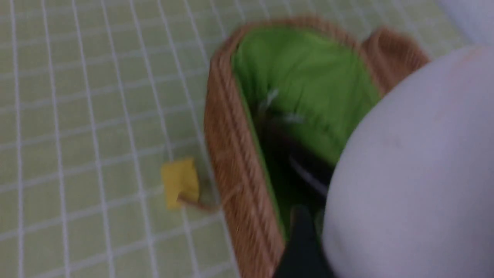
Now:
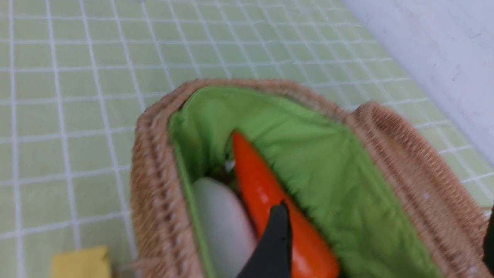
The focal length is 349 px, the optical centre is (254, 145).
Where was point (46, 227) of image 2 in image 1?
[151, 149]
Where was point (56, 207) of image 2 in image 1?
[155, 136]
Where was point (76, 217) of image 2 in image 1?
[169, 141]
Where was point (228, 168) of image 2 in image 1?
[269, 98]
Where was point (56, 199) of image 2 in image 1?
[154, 131]
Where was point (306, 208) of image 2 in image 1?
[327, 127]
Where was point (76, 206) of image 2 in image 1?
[168, 135]
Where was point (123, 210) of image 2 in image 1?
[198, 136]
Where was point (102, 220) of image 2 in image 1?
[186, 143]
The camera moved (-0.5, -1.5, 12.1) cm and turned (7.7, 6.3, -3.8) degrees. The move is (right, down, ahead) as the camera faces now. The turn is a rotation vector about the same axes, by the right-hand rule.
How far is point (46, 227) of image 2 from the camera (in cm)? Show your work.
In image 1: (151, 149)
Lens distortion: small
Corrected for the turn = (151, 149) rotated by (-7.7, -6.3, 3.8) degrees = (105, 189)
Shift in x = 105 - 46 = 59 px
Pixels from centre = 105 - 254 = -149 px
Depth = (focal length * move right - pixels from centre * move ahead) / shift = (349 * (-0.5) - (-149) * 12.1) / 59 = (-174.5 - (-1802.9)) / 59 = 1628.4 / 59 = 27.6 cm
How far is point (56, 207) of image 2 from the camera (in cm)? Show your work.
In image 1: (155, 136)
Lens distortion: small
Corrected for the turn = (155, 136) rotated by (-7.7, -6.3, 3.8) degrees = (111, 175)
Shift in x = 111 - 56 = 55 px
Pixels from centre = 111 - 254 = -143 px
Depth = (focal length * move right - pixels from centre * move ahead) / shift = (349 * (-0.5) - (-143) * 12.1) / 55 = (-174.5 - (-1730.3)) / 55 = 1555.8 / 55 = 28.3 cm
